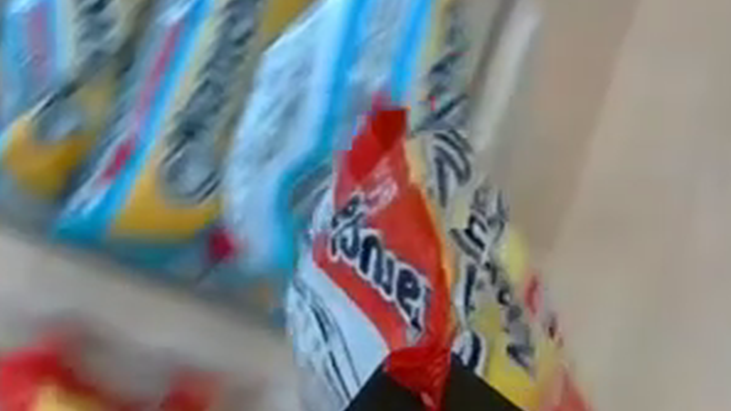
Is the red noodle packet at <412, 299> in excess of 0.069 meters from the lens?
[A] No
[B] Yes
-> B
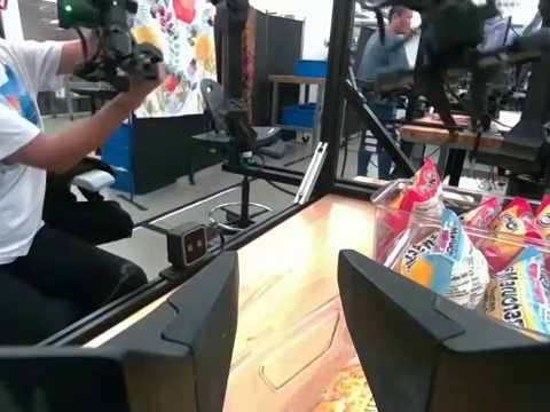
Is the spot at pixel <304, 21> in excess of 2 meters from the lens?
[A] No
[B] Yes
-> B
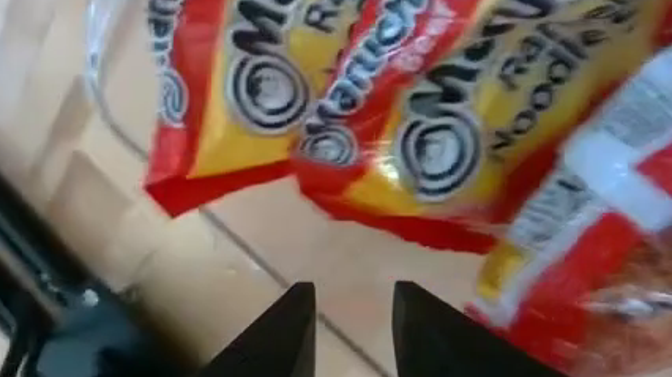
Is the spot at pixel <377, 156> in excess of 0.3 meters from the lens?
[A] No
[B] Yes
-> A
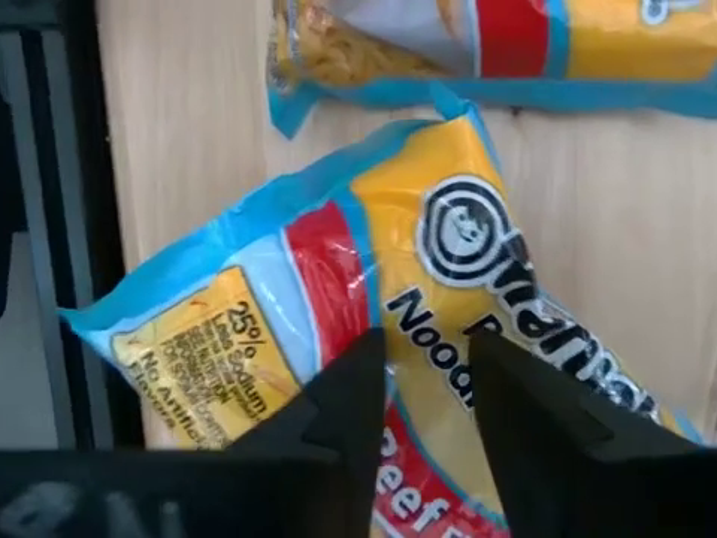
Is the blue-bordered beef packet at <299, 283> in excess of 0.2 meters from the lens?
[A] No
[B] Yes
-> A
